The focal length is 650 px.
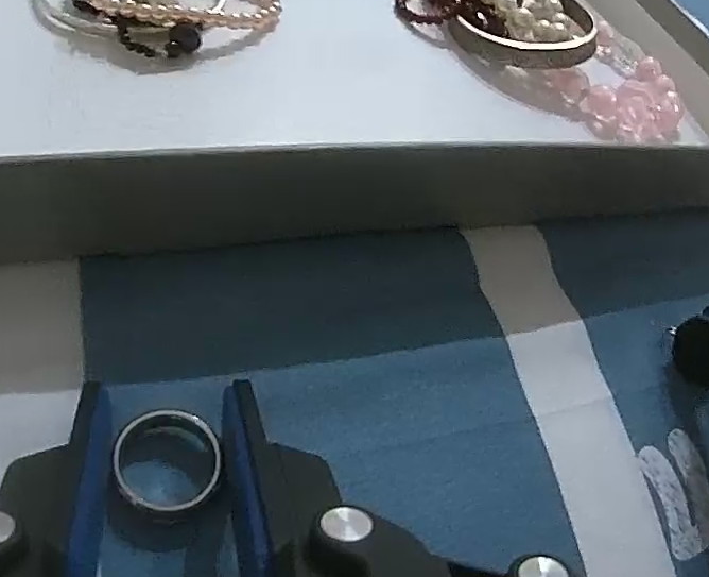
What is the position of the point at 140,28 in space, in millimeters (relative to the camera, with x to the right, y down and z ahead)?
(-65, -83, 187)

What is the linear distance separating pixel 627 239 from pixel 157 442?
157 mm

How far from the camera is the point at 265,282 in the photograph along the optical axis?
0.151 m

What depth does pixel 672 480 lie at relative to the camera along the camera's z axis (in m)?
0.152

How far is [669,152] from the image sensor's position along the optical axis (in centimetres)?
17.9

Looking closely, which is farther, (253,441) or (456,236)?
(456,236)

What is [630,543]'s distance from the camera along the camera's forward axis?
139mm

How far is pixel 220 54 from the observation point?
199 mm

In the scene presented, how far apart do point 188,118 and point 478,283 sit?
0.092 metres

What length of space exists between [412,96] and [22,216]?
0.445ft

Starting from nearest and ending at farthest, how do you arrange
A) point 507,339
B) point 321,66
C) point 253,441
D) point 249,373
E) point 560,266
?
1. point 253,441
2. point 249,373
3. point 507,339
4. point 560,266
5. point 321,66

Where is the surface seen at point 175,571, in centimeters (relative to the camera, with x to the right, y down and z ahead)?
(-3.0, 5.2, 10.8)

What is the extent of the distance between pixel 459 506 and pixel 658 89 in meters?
0.213

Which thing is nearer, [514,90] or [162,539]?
[162,539]

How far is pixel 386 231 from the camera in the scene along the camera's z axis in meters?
0.170

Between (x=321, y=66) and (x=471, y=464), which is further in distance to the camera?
(x=321, y=66)

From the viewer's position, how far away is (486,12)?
24.1 centimetres

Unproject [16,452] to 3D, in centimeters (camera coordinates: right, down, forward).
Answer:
(-6.3, 3.3, 11.0)

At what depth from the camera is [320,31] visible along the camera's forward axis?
22.2 centimetres

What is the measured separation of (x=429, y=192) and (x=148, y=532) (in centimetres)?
9.9

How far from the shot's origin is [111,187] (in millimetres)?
123

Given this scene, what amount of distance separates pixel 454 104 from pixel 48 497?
181 millimetres

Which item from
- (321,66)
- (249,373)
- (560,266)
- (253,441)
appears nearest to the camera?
(253,441)
